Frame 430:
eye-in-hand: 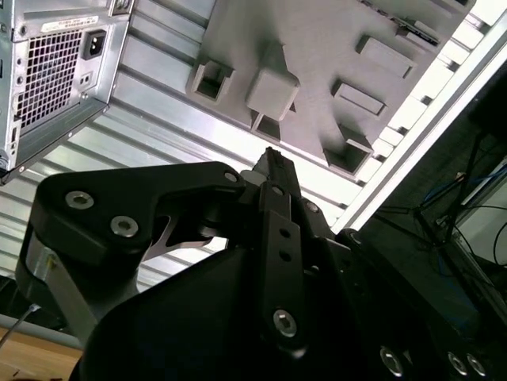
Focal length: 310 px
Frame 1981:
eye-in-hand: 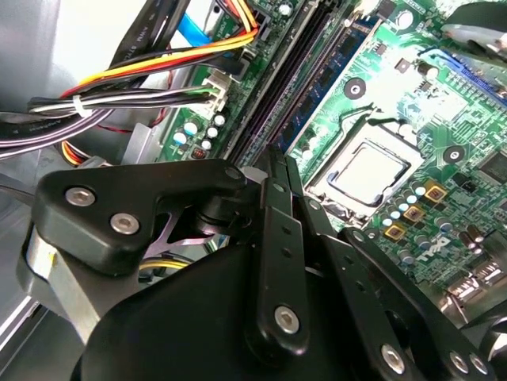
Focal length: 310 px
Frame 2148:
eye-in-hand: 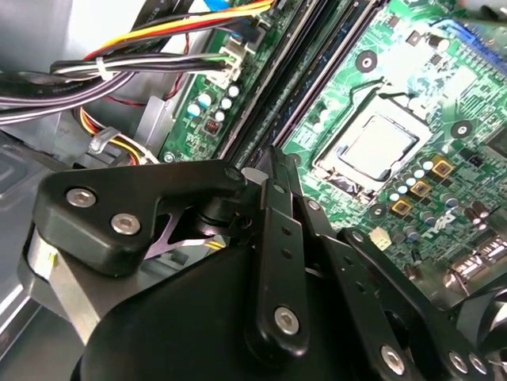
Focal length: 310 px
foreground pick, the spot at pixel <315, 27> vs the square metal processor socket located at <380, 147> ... the spot at pixel <315, 27>
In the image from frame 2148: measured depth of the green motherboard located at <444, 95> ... 18 cm
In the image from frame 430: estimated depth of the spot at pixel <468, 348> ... 8 cm
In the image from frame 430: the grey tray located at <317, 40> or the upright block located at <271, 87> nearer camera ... the upright block
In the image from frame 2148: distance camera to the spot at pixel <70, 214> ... 7 cm
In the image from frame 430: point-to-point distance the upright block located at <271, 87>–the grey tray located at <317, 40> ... 15 cm
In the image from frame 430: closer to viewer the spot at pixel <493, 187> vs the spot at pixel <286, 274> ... the spot at pixel <286, 274>
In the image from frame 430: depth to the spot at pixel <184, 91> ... 35 cm
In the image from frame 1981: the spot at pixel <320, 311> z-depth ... 8 cm
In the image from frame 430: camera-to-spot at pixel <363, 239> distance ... 12 cm
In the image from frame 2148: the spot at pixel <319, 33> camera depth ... 17 cm
